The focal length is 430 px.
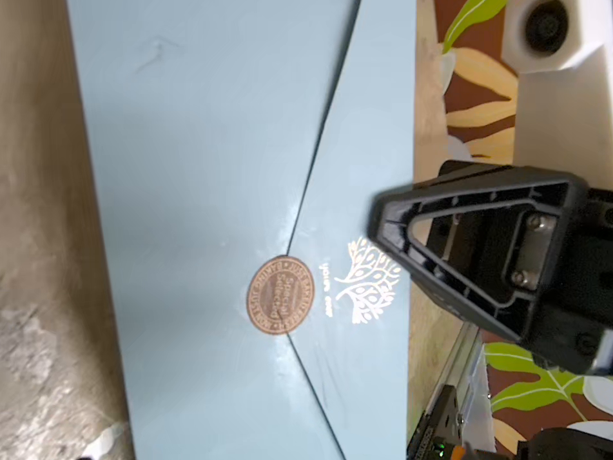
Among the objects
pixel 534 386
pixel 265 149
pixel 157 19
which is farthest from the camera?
pixel 534 386

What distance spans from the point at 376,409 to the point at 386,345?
26 millimetres

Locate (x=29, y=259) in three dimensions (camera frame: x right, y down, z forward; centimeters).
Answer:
(-7.7, 0.8, 11.7)

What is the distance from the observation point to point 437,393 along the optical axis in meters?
0.451

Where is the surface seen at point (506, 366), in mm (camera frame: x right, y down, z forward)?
(287, 186, 641)

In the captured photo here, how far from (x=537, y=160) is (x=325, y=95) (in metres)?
0.123

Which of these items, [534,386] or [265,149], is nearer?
[265,149]

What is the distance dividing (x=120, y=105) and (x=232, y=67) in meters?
0.033

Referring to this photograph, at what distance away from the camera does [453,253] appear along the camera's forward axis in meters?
0.194

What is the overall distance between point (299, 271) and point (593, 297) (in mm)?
115

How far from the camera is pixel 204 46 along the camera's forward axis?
4.68 inches

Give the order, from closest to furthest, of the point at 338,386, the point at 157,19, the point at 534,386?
the point at 157,19, the point at 338,386, the point at 534,386

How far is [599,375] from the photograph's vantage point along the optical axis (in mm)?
165

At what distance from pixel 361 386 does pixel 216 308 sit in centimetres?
7.2

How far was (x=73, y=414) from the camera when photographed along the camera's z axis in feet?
0.409

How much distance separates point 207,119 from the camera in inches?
4.82

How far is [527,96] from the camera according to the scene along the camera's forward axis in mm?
206

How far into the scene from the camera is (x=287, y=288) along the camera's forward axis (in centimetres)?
14.6

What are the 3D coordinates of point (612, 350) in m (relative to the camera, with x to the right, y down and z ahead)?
(0.111, 0.041, 0.164)

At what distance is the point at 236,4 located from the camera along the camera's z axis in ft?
0.399

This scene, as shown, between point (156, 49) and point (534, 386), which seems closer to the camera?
point (156, 49)

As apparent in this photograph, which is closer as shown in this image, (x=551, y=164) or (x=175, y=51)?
(x=175, y=51)

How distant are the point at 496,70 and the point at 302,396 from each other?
1.775 ft
